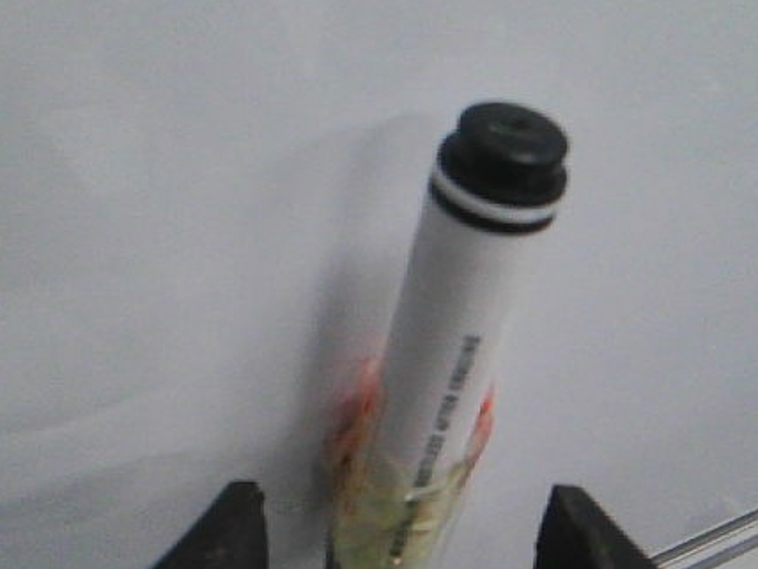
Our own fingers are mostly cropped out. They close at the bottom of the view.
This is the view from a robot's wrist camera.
- Tell me how much farther the gripper must advance to line up with the marker at pixel (409, 442).
- ~0.5 inches
- Compute the x-y correction (end-effector frame, no approach) needed to point the gripper at the marker at pixel (409, 442).
- Right 0.1 inches, up 0.3 inches
